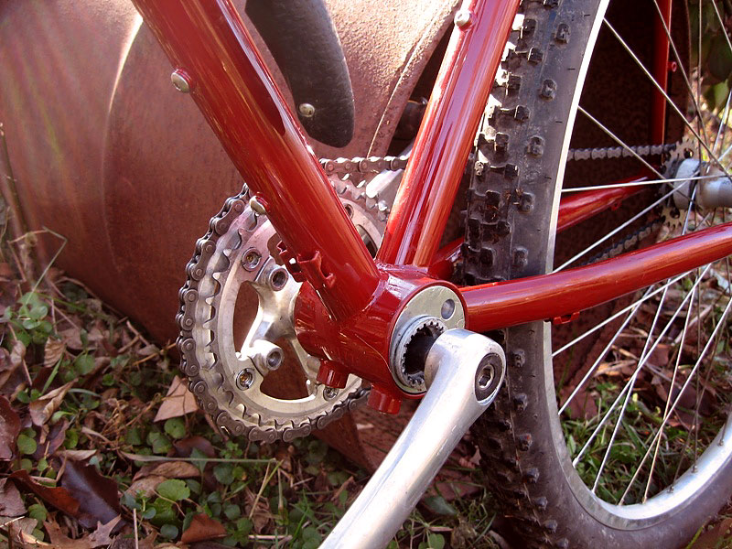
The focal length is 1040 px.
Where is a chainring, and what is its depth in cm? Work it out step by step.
Pixel: (268, 327)
Edge pixels: (244, 188), (255, 440)
Span in pixels = √((255 - 244)² + (440 - 188)²) = 252 px
Actual span ≈ 14.3 cm
Depth = focal length · actual span / span in pixels = 1040 · 14.3 / 252 = 59.0 cm
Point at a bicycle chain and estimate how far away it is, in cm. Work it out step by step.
Pixel: (223, 225)
Edge pixels: (183, 353), (673, 145)
Span in pixels = √((673 - 183)² + (353 - 145)²) = 532 px
Actual span ≈ 29.7 cm
Depth = focal length · actual span / span in pixels = 1040 · 29.7 / 532 = 58.1 cm
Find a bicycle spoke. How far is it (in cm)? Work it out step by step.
Pixel: (669, 400)
Edge pixels: (643, 500), (691, 301)
Span in pixels = √((691 - 643)² + (500 - 301)²) = 205 px
Actual span ≈ 15.9 cm
Depth = focal length · actual span / span in pixels = 1040 · 15.9 / 205 = 80.7 cm
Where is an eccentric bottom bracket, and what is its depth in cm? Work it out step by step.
Pixel: (422, 334)
Edge pixels: (397, 384), (445, 286)
Span in pixels = √((445 - 397)² + (384 - 286)²) = 109 px
Actual span ≈ 5.7 cm
Depth = focal length · actual span / span in pixels = 1040 · 5.7 / 109 = 54.4 cm
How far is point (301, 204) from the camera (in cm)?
52.0
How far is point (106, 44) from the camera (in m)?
0.76
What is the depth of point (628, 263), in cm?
61.9
